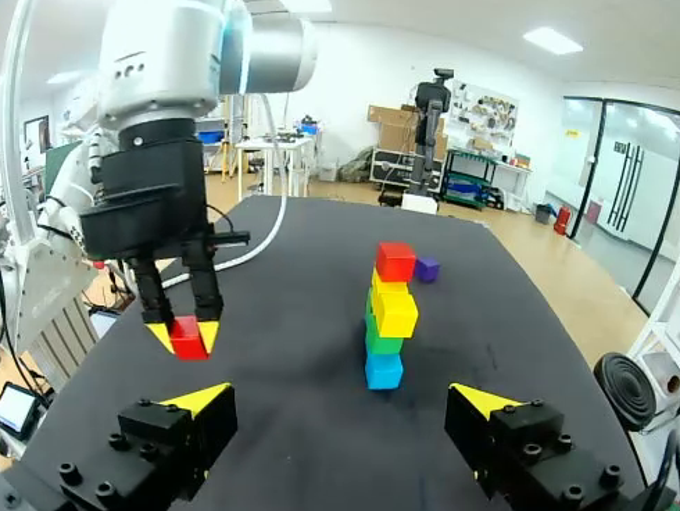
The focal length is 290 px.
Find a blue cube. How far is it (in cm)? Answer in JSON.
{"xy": [385, 371], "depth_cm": 27.2}
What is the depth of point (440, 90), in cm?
206.3
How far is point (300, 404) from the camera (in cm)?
25.8
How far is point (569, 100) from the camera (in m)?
3.14
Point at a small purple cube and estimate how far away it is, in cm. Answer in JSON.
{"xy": [428, 267], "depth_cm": 45.9}
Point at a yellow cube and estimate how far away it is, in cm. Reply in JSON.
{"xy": [396, 315], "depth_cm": 25.3}
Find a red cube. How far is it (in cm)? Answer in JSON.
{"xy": [396, 260], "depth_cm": 27.4}
